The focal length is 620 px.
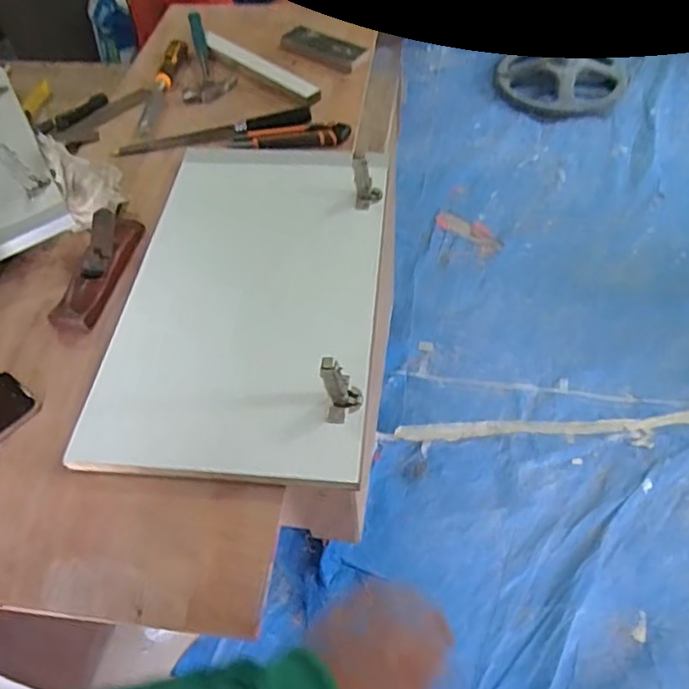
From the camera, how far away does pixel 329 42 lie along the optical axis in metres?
1.168

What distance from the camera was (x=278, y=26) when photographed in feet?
4.100

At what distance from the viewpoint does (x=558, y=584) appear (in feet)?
4.298

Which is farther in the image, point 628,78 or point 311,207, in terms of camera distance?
point 628,78

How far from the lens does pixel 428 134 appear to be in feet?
7.608

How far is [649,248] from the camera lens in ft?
6.351

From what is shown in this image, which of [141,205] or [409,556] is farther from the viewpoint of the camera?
[409,556]

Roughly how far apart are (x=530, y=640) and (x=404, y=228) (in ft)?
4.039

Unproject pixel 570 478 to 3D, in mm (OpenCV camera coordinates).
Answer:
(527, 312, 1454)

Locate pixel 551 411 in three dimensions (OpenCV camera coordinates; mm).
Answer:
(522, 169, 1574)

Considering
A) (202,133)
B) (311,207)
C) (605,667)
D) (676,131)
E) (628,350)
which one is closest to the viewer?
(311,207)

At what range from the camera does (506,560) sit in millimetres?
1357

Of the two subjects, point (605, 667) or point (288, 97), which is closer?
point (288, 97)

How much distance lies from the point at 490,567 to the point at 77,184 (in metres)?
1.097

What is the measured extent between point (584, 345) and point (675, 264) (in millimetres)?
495

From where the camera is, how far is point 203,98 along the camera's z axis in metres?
1.097

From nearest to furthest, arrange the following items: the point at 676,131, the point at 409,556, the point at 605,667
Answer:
the point at 605,667
the point at 409,556
the point at 676,131

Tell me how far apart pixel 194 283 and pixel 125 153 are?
12.96 inches

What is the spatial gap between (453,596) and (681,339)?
0.934 m

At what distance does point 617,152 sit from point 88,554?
2159 mm

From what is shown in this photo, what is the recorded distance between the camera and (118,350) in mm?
771

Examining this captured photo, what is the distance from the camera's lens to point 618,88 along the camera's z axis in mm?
2393

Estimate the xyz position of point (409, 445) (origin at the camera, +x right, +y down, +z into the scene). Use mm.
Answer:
(158, 244, 1503)
